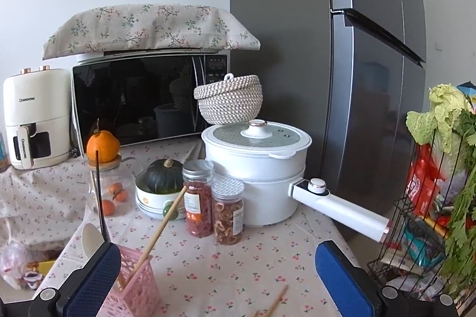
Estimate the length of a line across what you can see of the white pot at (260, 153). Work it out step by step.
Actual size ≈ 21.8 cm
Edge pixels: (253, 120), (269, 224)
Size in pixels = sqrt((269 - 253)^2 + (224 - 120)^2) = 105 px
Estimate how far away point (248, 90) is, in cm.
50.9
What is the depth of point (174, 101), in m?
0.637
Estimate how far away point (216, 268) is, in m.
0.390
